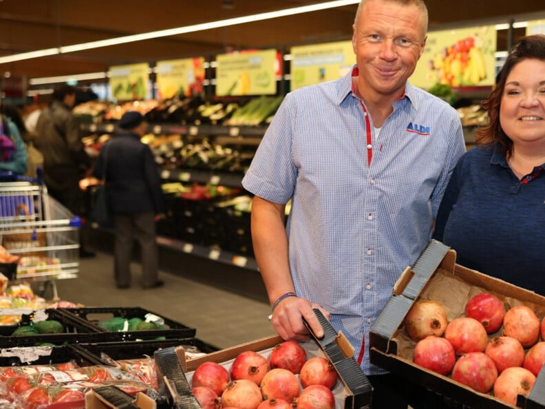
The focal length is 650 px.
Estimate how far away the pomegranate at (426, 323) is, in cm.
159.3
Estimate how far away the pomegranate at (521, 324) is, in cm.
154.2
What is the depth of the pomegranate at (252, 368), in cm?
162.0
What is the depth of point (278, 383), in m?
1.55
